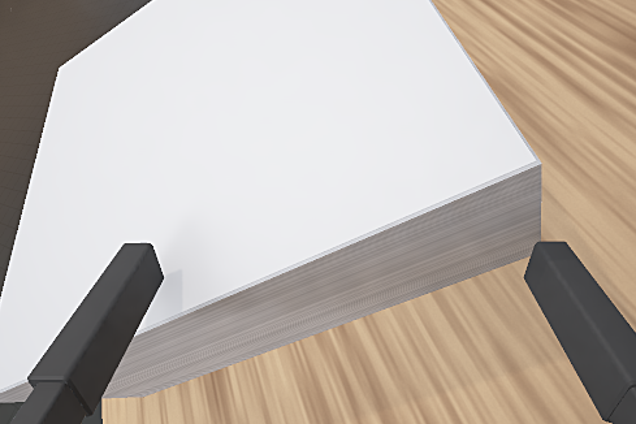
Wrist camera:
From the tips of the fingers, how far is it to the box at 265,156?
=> about 4.1cm
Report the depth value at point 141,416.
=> about 19.1cm
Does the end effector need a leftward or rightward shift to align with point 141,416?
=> left
